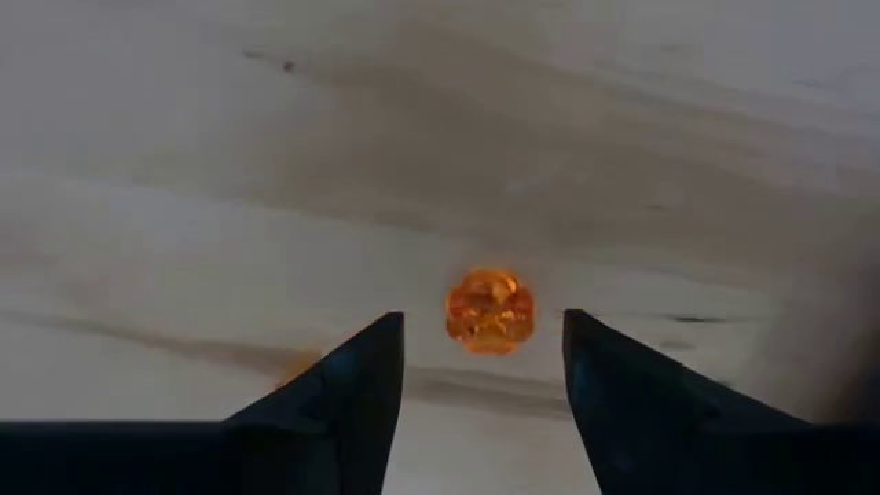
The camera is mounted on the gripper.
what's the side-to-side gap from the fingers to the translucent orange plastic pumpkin 2 mm right
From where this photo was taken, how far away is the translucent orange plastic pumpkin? 114 mm
